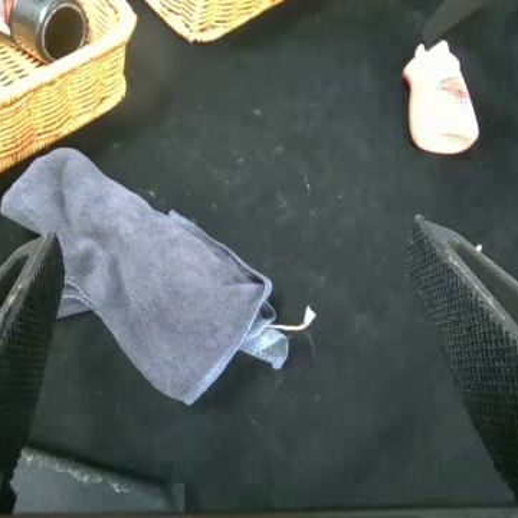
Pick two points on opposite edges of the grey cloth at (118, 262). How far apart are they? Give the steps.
Real size ~ 16.0 cm
Opposite edges: (13, 185), (237, 351)
Apparent size = sqrt((237 - 13)**2 + (351 - 185)**2) = 279 px
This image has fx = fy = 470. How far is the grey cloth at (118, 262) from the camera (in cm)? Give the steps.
Distance = focal length * real size / apparent size = 470 * 16.0 / 279 = 27.0 cm
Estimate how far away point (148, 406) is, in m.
0.275
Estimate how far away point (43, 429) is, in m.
0.260
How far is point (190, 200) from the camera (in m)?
0.341
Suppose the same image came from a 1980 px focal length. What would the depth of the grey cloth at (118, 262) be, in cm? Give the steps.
Distance = focal length * real size / apparent size = 1980 * 16.0 / 279 = 113.5 cm
